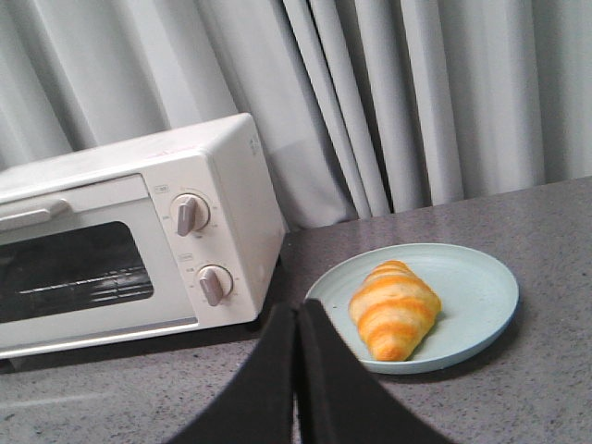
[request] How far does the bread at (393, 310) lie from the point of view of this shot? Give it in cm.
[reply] 39.1
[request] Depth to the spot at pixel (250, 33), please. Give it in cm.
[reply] 65.2
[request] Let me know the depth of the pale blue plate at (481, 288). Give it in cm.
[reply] 44.5
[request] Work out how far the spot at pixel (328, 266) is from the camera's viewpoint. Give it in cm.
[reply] 58.5
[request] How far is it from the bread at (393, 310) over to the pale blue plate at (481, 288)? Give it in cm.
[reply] 11.1
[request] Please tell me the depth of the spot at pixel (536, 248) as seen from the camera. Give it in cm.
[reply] 50.1
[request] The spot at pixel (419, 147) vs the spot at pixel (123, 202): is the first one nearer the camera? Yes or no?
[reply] No
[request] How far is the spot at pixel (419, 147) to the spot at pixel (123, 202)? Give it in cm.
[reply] 43.0
